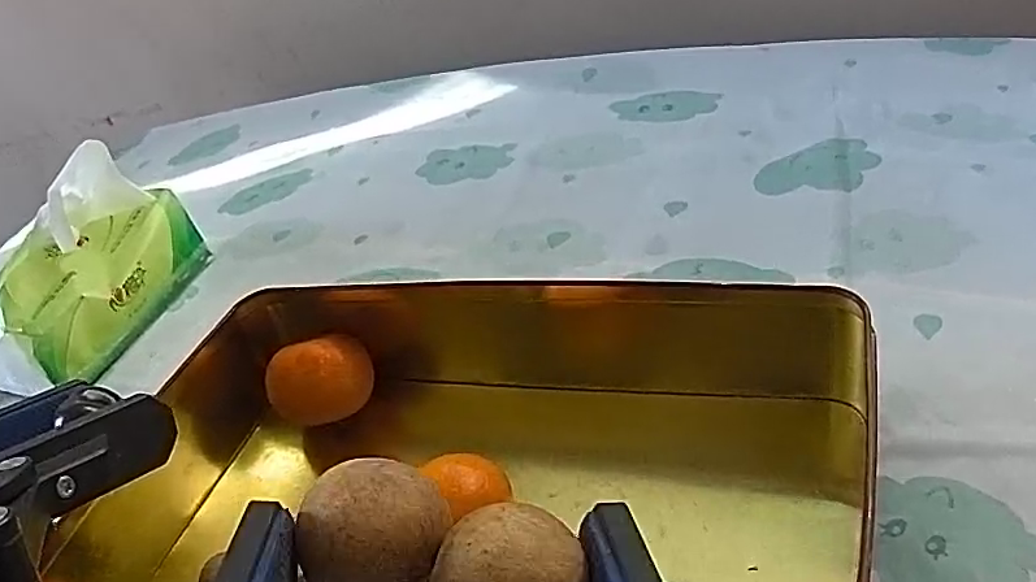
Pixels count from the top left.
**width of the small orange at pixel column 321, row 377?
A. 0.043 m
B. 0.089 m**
A. 0.043 m

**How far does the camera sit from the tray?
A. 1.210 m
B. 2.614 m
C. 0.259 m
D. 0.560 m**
C. 0.259 m

